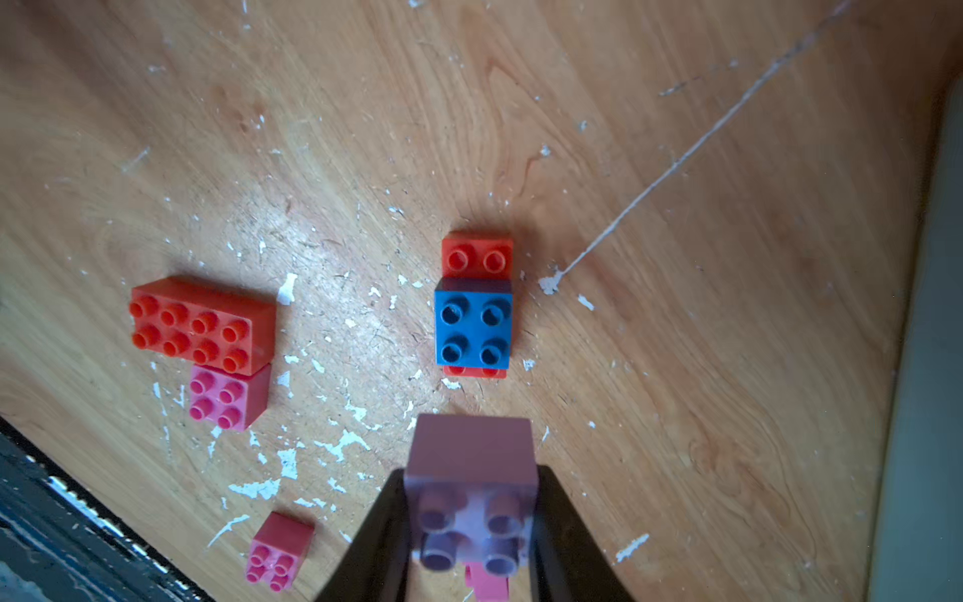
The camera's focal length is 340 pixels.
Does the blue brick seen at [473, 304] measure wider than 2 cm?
yep
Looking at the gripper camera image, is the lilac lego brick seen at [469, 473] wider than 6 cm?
nope
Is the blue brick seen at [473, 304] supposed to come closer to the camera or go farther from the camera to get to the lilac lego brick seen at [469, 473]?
closer
